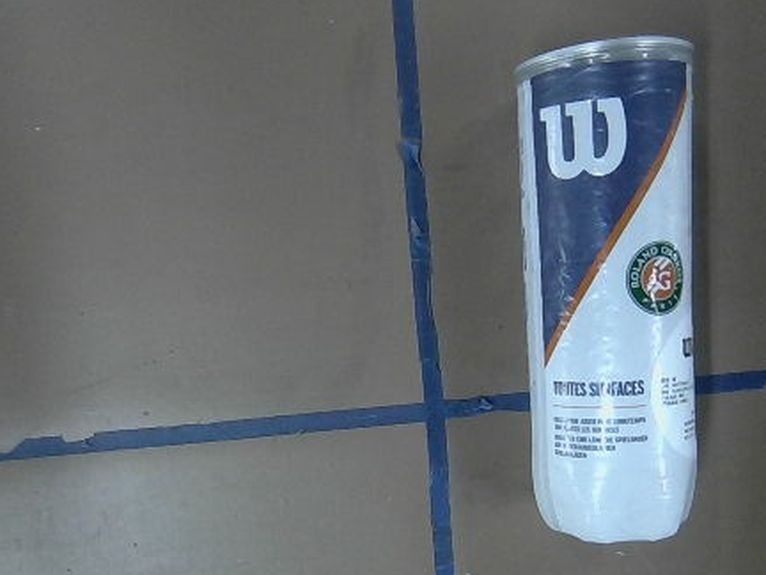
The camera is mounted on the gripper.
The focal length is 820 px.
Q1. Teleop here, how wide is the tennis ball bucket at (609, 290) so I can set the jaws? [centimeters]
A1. approx. 7.1 centimeters

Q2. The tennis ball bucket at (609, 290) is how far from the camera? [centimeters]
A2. approx. 34.8 centimeters

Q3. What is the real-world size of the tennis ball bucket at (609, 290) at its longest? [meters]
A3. approx. 0.212 meters

